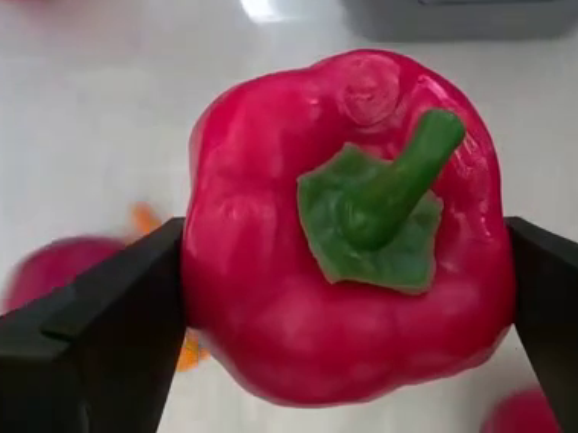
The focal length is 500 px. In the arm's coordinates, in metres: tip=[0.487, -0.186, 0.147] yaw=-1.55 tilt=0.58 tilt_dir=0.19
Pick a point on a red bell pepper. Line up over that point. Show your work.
Red bell pepper: pixel (351, 227)
Spot straight below the gripper: (345, 250)
Gap right in the image ≈ 0.001 m
Gap up in the image ≈ 0.002 m
Image right, in the arm's axes = (cos(yaw), sin(yaw)) = (cos(-1.55), sin(-1.55)) = (0.021, -1.000)
Image up, in the arm's axes = (-sin(yaw), cos(yaw)) = (1.000, 0.021)
Move = gap right * image right + gap up * image up = 0.001 * (0.021, -1.000) + 0.002 * (1.000, 0.021) = (0.002, -0.001) m
New position = tip + move = (0.487, -0.186) + (0.002, -0.001) = (0.489, -0.187) m
Length of the move = sqrt(0.002^2 + (-0.001)^2) = 0.002 m
Already lined up (within 0.02 m)? 0.002 < 0.02, so yes
